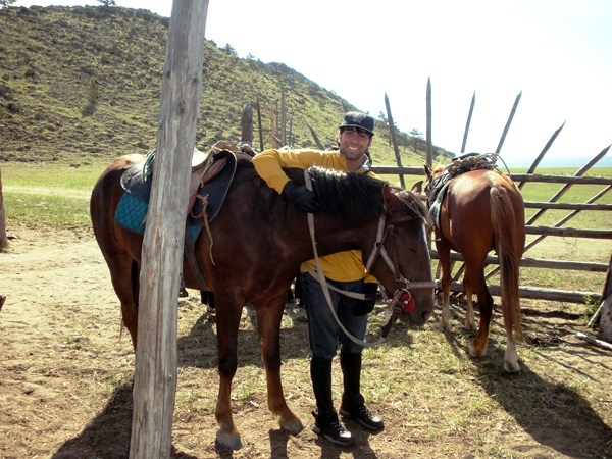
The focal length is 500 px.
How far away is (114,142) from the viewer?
31.9 m

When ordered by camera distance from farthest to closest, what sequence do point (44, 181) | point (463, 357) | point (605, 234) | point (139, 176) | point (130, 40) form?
point (130, 40)
point (44, 181)
point (605, 234)
point (463, 357)
point (139, 176)

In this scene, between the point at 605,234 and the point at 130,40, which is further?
the point at 130,40

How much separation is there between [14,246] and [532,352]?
8.52 m

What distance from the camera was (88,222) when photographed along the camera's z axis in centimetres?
1131

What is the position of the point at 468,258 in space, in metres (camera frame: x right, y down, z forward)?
(1.69, 0.30, 5.15)

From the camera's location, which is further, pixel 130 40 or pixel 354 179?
pixel 130 40

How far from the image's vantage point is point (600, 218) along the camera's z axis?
1697 centimetres

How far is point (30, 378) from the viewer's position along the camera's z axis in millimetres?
4168

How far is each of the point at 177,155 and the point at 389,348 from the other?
3653mm

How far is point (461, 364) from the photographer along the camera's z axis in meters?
5.00

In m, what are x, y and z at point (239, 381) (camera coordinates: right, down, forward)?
(-0.59, 1.35, 4.41)

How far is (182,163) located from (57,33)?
52799 millimetres

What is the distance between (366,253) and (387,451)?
1.40m

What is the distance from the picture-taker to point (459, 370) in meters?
4.86

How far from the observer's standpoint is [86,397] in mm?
3984

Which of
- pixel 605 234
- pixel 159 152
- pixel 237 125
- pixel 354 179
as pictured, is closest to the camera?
pixel 159 152

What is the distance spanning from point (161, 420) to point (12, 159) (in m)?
28.3

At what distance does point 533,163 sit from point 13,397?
6861 mm

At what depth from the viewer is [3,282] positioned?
673cm

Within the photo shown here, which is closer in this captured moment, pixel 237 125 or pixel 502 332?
pixel 502 332

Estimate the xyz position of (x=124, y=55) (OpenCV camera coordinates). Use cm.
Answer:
(-1713, -1645, 4694)

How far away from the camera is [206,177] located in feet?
11.8
